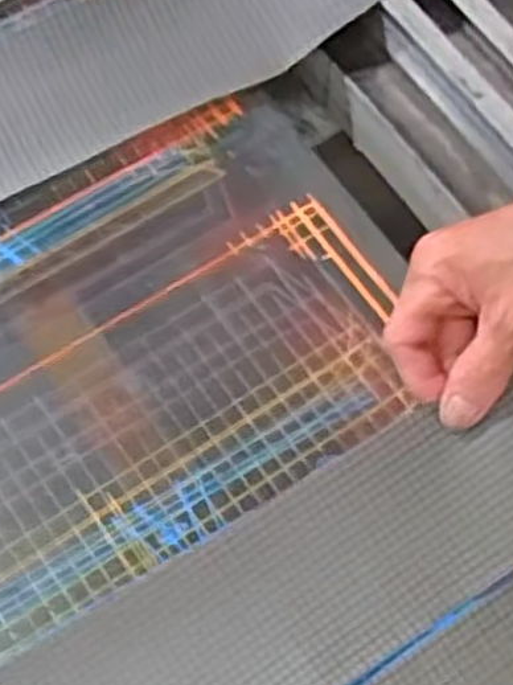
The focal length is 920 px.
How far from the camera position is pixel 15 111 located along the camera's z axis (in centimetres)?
52.7

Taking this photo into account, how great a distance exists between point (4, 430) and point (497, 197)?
0.932 feet

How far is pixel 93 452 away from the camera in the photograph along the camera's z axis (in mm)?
445

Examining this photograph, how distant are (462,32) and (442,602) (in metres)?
0.323

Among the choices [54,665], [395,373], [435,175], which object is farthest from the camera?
[435,175]

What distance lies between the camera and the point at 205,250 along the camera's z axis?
0.499 meters

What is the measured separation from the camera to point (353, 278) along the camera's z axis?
49.6 cm

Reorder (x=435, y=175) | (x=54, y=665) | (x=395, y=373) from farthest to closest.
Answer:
(x=435, y=175), (x=395, y=373), (x=54, y=665)

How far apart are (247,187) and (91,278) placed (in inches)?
3.91

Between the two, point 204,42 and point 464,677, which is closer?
point 464,677

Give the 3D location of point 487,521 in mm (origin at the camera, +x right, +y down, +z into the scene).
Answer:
(109, 85, 428)

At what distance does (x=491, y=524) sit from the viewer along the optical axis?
0.427m

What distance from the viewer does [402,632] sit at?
0.411m

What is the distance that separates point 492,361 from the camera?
0.419 m

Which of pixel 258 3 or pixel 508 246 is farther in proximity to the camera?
pixel 258 3

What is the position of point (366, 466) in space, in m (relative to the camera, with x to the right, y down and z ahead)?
(0.052, 0.059, 0.432)

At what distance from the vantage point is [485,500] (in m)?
0.430

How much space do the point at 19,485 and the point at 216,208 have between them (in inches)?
7.16

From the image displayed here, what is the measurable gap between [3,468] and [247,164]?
212 millimetres

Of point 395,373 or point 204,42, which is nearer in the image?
point 395,373

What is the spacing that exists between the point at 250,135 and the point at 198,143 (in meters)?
0.029

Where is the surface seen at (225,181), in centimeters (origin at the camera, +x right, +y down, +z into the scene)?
(-1.7, -8.3, 51.8)

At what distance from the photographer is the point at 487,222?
1.381 ft
